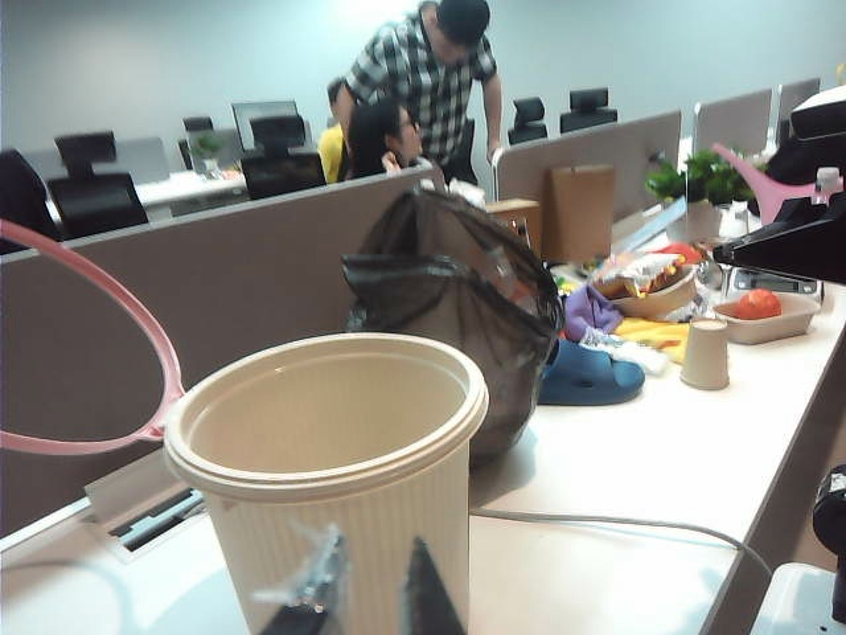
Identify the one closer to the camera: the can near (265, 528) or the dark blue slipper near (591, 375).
can
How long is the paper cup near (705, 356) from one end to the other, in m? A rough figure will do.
0.11
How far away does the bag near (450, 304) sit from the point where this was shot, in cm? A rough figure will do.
62
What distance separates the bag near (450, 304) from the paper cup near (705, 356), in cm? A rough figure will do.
52
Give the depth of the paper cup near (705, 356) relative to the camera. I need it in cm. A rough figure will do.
94
